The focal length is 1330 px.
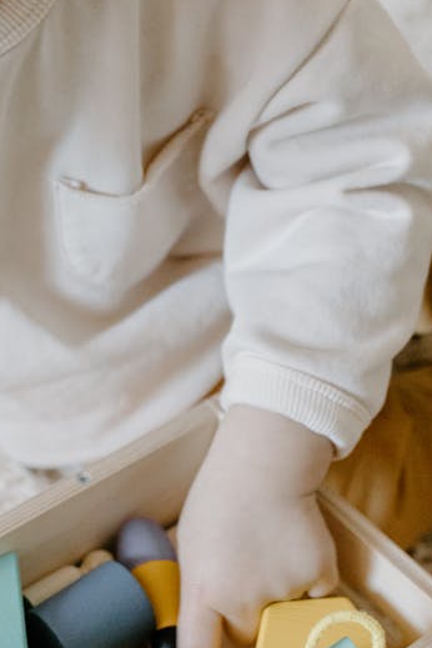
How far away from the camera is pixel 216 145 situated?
2.25ft

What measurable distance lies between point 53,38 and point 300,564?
282 millimetres

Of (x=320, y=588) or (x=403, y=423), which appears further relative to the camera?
(x=403, y=423)

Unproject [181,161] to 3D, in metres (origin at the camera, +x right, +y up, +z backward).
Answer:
(-0.02, 0.09, -0.71)

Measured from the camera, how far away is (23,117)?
0.65 meters

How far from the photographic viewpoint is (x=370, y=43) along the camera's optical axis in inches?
25.5

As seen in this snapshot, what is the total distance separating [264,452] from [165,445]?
0.06m

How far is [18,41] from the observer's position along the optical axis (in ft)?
1.98

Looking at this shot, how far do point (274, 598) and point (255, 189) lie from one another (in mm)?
211

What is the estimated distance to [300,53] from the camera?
0.63 meters

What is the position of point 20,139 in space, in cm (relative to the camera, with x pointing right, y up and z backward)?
(-10, 9, -66)

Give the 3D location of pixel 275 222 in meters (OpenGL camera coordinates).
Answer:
(0.03, 0.05, -0.69)

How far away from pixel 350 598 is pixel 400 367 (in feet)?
0.81

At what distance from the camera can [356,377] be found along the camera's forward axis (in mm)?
678

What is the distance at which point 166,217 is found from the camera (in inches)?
28.8

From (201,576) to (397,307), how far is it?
0.17 m

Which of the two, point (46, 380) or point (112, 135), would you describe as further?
point (46, 380)

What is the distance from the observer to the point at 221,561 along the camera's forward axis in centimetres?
66

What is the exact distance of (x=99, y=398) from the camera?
0.80 m

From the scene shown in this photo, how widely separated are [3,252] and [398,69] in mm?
232
